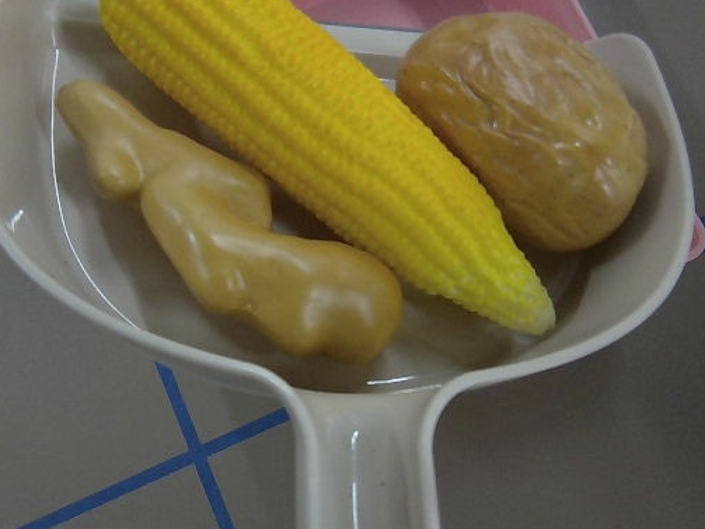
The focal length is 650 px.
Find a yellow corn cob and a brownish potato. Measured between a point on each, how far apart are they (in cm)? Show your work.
Yellow corn cob: pixel (318, 142), depth ≈ 18.0 cm
Brownish potato: pixel (522, 126), depth ≈ 18.2 cm
Offset across the image ≈ 5.7 cm
Depth offset = 18.2 - 18.0 = 0.2 cm
Straight-line distance = sqrt(offset across the image^2 + depth offset^2) = sqrt(5.7^2 + 0.2^2) = 5.7 cm
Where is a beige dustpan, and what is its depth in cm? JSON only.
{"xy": [367, 491], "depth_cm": 13.5}
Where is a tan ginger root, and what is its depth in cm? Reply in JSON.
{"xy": [236, 253], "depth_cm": 17.2}
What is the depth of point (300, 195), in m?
0.189
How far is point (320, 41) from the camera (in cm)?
18.5
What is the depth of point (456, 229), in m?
0.179
